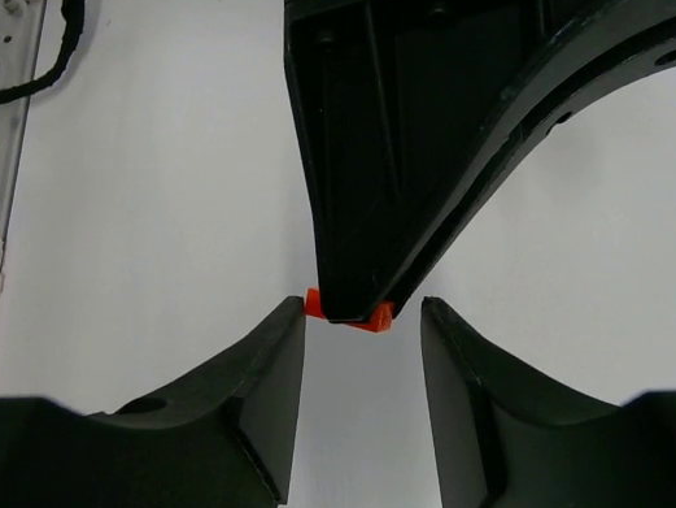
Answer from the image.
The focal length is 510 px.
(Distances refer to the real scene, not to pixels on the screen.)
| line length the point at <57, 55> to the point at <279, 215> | 0.227 metres |
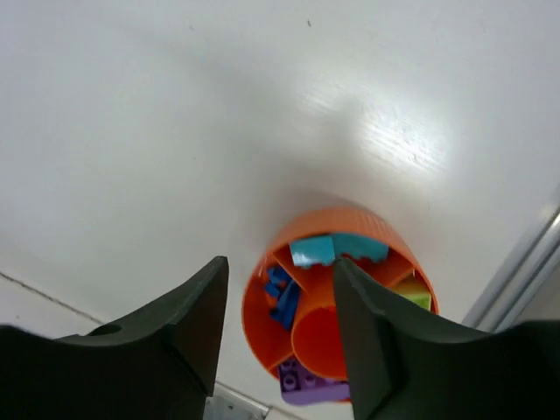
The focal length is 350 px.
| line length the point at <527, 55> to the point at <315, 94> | 0.172 metres |
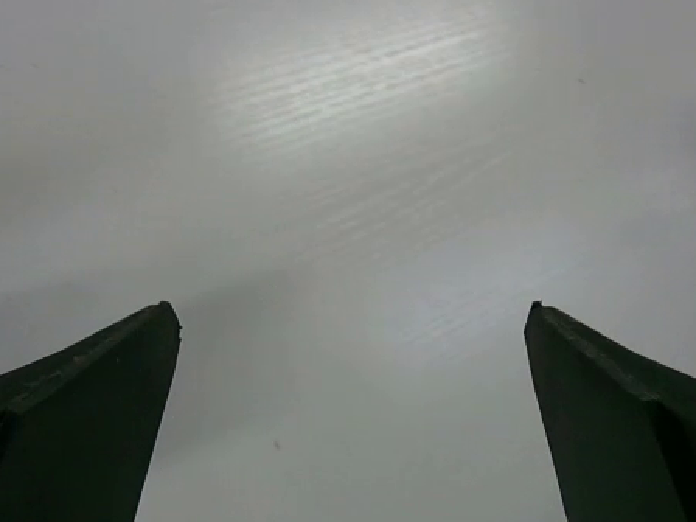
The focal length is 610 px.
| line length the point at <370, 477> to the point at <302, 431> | 0.047 metres |
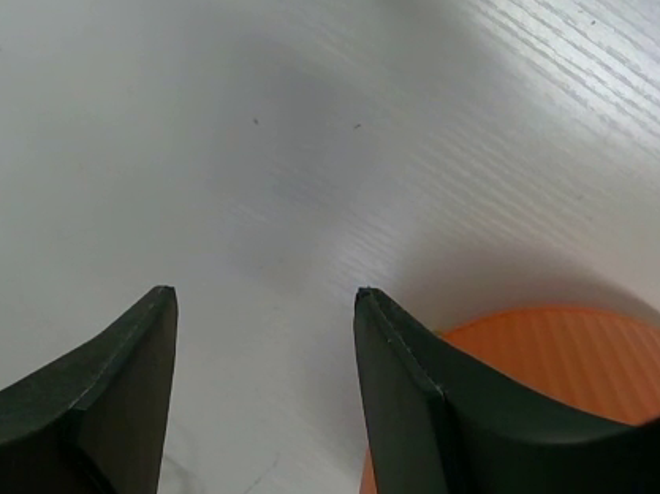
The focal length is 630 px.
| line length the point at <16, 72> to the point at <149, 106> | 0.063 metres |
